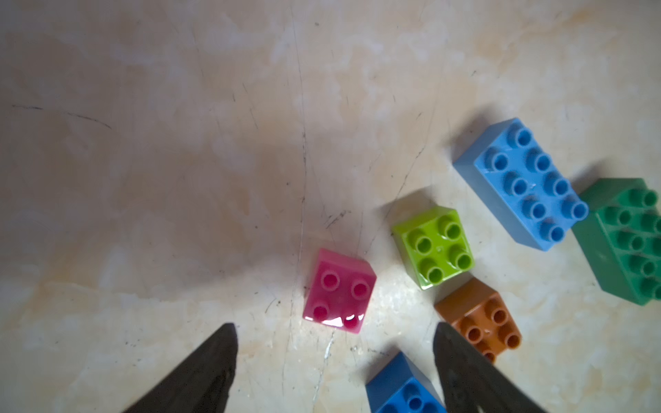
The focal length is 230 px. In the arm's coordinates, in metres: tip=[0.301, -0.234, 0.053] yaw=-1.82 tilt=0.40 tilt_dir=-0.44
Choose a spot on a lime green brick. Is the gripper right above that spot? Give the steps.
Lime green brick: at (430, 237)
Where the gripper would land: (330, 307)
Error right in the image ≈ 0.052 m
Error up in the image ≈ 0.032 m
Image right, in the arm's axes = (cos(yaw), sin(yaw)) = (cos(-1.82), sin(-1.82)) = (-0.247, -0.969)
Image up, in the arm's axes = (-sin(yaw), cos(yaw)) = (0.969, -0.247)
Move = error right × image right + error up × image up = 0.052 × (-0.247, -0.969) + 0.032 × (0.969, -0.247) = (0.018, -0.058) m
Target = tip + move = (0.301, -0.234) + (0.018, -0.058) = (0.319, -0.292) m
Distance to move = √(0.018² + (-0.058)²) = 0.061 m
Lined up (within 0.02 m)? 0.061 ≥ 0.02, so no
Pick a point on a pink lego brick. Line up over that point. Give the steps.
Pink lego brick: at (345, 277)
Where the gripper would land: (330, 307)
Error right in the image ≈ 0.007 m
Error up in the image ≈ 0.013 m
Image right, in the arm's axes = (cos(yaw), sin(yaw)) = (cos(-1.82), sin(-1.82)) = (-0.247, -0.969)
Image up, in the arm's axes = (-sin(yaw), cos(yaw)) = (0.969, -0.247)
Move = error right × image right + error up × image up = 0.007 × (-0.247, -0.969) + 0.013 × (0.969, -0.247) = (0.011, -0.010) m
Target = tip + move = (0.301, -0.234) + (0.011, -0.010) = (0.312, -0.244) m
Distance to move = √(0.011² + (-0.010)²) = 0.015 m
Already lined up (within 0.02 m)? 0.015 < 0.02, so yes
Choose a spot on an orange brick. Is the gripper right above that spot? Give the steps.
Orange brick: at (473, 308)
Where the gripper would land: (330, 307)
Error right in the image ≈ 0.078 m
Error up in the image ≈ -0.006 m
Image right, in the arm's axes = (cos(yaw), sin(yaw)) = (cos(-1.82), sin(-1.82)) = (-0.247, -0.969)
Image up, in the arm's axes = (-sin(yaw), cos(yaw)) = (0.969, -0.247)
Move = error right × image right + error up × image up = 0.078 × (-0.247, -0.969) + (-0.006) × (0.969, -0.247) = (-0.025, -0.074) m
Target = tip + move = (0.301, -0.234) + (-0.025, -0.074) = (0.276, -0.308) m
Distance to move = √((-0.025)² + (-0.074)²) = 0.078 m
Lined up (within 0.02 m)? 0.078 ≥ 0.02, so no
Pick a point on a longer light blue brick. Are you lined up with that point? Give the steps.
Longer light blue brick: at (510, 172)
Where the gripper would land: (330, 307)
Error right in the image ≈ 0.093 m
Error up in the image ≈ 0.063 m
Image right, in the arm's axes = (cos(yaw), sin(yaw)) = (cos(-1.82), sin(-1.82)) = (-0.247, -0.969)
Image up, in the arm's axes = (-sin(yaw), cos(yaw)) = (0.969, -0.247)
Move = error right × image right + error up × image up = 0.093 × (-0.247, -0.969) + 0.063 × (0.969, -0.247) = (0.038, -0.106) m
Target = tip + move = (0.301, -0.234) + (0.038, -0.106) = (0.339, -0.340) m
Distance to move = √(0.038² + (-0.106)²) = 0.113 m
Lined up (within 0.02 m)? 0.113 ≥ 0.02, so no
